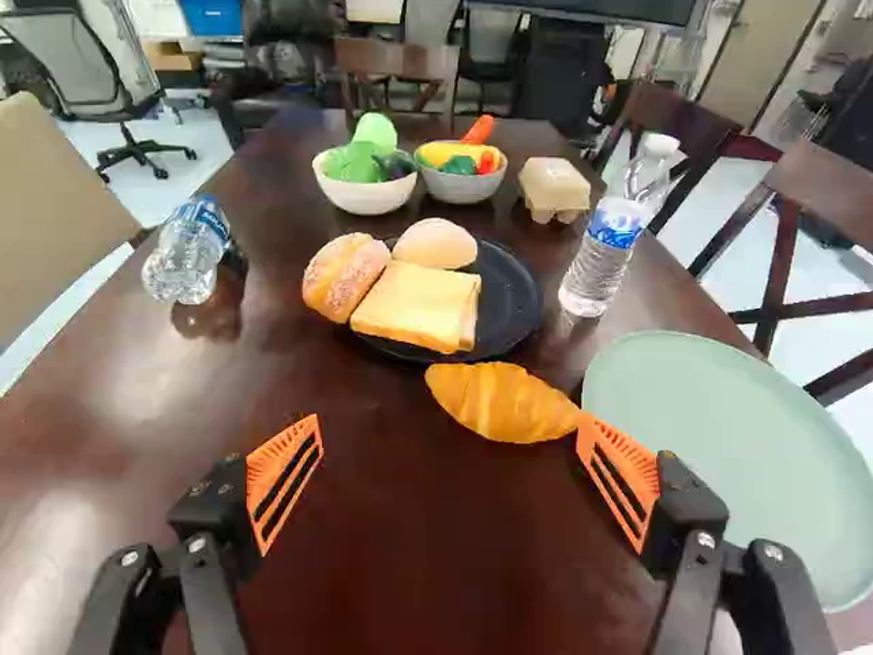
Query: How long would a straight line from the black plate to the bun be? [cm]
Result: 12
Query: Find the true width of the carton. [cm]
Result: 11
